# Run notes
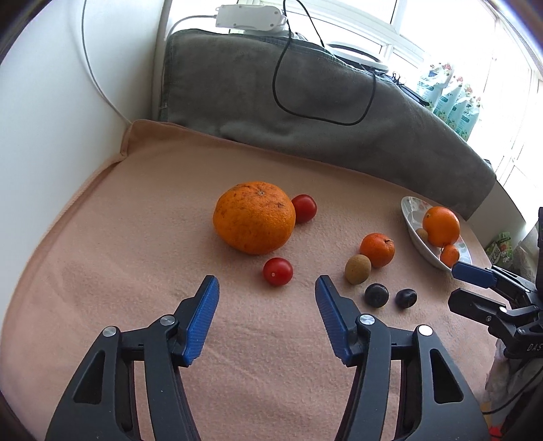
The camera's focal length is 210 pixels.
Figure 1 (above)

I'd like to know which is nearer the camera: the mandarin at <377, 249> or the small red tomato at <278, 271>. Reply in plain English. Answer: The small red tomato, it seems.
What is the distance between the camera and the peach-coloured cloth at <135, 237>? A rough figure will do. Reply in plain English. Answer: I'd estimate 17 cm.
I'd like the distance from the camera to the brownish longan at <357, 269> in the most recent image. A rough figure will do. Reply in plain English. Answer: The brownish longan at <357, 269> in the most recent image sits about 18 cm away.
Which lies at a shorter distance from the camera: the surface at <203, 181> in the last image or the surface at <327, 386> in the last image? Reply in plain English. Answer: Going with the surface at <327, 386> in the last image.
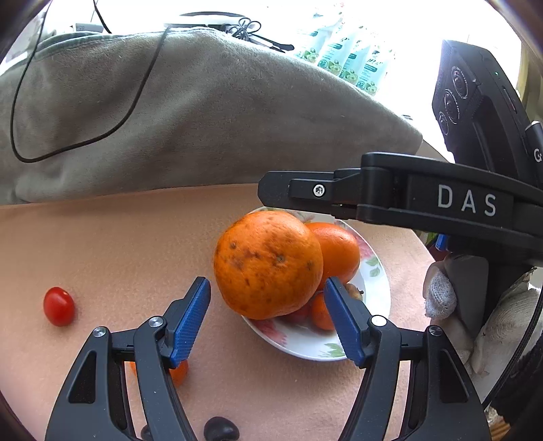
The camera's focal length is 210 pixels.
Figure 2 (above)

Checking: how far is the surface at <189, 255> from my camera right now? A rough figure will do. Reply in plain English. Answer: Looks like 19 cm.
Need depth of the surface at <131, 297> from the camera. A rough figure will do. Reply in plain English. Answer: It's about 14 cm away.
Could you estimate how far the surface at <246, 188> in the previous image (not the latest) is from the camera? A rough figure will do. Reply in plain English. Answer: Roughly 18 cm.
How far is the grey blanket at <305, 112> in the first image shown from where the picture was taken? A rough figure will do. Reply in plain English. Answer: I'd estimate 28 cm.
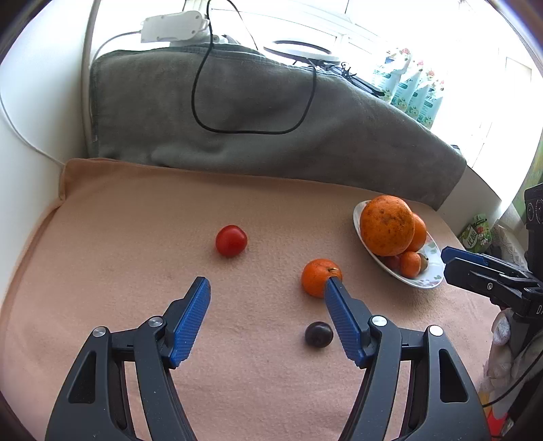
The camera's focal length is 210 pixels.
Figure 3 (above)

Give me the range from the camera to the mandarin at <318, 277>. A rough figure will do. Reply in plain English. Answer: I'd estimate 19 cm.
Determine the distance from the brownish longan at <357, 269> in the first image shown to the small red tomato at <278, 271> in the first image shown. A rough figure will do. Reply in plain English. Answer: approx 8 cm
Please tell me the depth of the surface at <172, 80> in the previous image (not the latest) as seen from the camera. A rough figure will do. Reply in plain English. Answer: Depth: 14 cm.
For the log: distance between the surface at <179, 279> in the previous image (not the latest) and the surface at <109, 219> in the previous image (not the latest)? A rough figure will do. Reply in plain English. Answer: I'd say 11 cm.
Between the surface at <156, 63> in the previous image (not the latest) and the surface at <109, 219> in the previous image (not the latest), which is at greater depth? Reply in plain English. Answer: That's the surface at <109, 219> in the previous image (not the latest).
